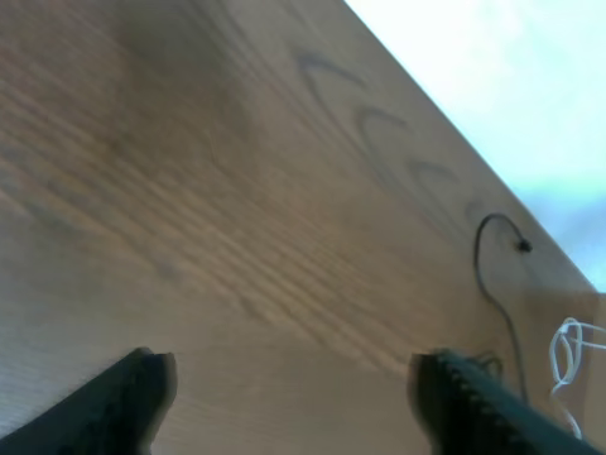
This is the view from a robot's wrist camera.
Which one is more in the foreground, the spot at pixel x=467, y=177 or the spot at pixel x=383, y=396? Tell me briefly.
The spot at pixel x=383, y=396 is in front.
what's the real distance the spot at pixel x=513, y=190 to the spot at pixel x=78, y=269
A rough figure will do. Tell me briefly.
~65 cm
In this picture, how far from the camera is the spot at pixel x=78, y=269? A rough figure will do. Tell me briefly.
It's about 27 cm away.
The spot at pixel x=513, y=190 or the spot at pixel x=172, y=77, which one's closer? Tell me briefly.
Looks like the spot at pixel x=172, y=77.
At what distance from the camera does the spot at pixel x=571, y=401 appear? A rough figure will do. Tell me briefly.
The camera is 80 cm from the spot at pixel x=571, y=401.
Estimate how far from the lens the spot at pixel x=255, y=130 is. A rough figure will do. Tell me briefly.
That's 37 cm.
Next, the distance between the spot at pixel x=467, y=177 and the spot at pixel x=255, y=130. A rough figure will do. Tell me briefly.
Looks like 36 cm.
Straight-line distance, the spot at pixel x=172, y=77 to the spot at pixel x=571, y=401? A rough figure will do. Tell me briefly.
~91 cm
